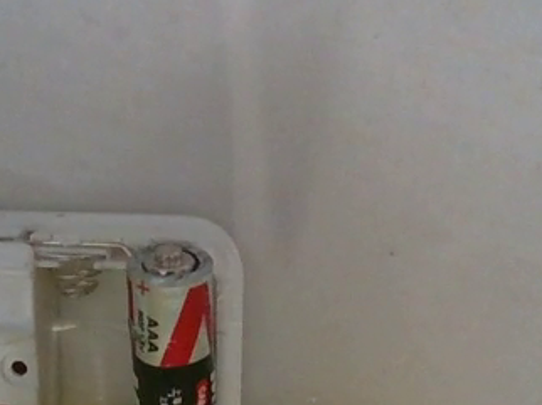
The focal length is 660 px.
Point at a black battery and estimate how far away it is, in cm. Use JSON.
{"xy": [174, 397], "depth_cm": 8.4}
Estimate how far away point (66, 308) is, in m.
0.10
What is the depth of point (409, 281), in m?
0.10
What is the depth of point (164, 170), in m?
0.09
